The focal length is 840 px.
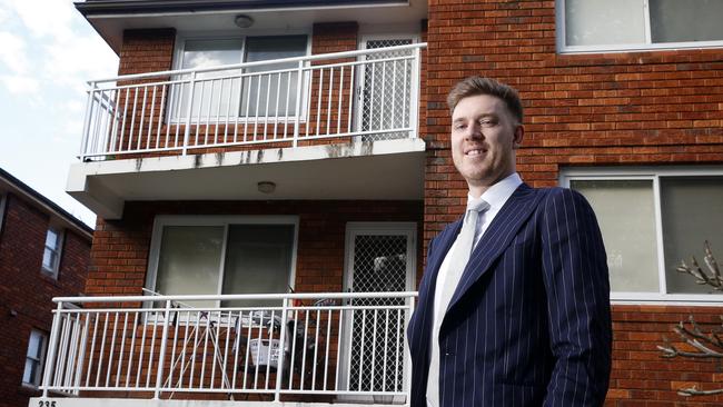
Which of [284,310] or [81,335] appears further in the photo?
[81,335]

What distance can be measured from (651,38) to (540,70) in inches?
49.4

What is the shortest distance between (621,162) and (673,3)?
6.63ft

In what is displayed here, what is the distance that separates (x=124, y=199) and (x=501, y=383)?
9618mm

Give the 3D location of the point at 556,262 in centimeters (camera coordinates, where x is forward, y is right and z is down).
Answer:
(203, 47, 14)

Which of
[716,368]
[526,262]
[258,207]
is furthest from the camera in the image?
[258,207]

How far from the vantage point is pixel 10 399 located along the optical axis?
17656 mm

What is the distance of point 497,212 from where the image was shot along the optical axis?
2266 mm

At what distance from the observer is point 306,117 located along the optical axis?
10734mm

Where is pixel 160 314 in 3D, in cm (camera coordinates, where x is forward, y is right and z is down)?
(1059, -254, 140)

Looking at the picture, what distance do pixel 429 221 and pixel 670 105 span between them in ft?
8.75

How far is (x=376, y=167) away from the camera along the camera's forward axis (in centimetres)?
936

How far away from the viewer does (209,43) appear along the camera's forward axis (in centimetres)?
1194

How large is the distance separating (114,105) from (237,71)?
75.6 inches

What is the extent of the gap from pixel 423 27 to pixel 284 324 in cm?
509

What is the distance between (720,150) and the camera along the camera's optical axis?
815 cm

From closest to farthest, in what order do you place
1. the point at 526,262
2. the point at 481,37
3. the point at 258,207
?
the point at 526,262 < the point at 481,37 < the point at 258,207

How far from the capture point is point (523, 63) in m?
8.72

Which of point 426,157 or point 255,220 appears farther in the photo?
point 255,220

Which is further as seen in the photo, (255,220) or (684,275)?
(255,220)

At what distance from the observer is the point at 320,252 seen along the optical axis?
1041 cm

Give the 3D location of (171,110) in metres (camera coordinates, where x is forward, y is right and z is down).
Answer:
(11.36, -2.57, -1.26)

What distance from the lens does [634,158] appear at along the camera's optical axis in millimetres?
8234
